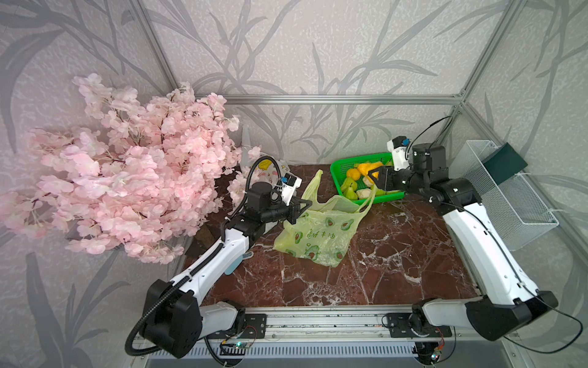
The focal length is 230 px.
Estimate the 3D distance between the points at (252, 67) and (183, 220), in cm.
62.4
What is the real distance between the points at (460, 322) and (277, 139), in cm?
97.9
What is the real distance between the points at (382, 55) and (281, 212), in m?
0.700
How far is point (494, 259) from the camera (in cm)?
40.8
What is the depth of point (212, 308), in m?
0.570
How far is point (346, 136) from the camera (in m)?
1.142
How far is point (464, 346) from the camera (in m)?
0.708
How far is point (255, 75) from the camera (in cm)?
90.9
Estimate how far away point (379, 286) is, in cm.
83.6
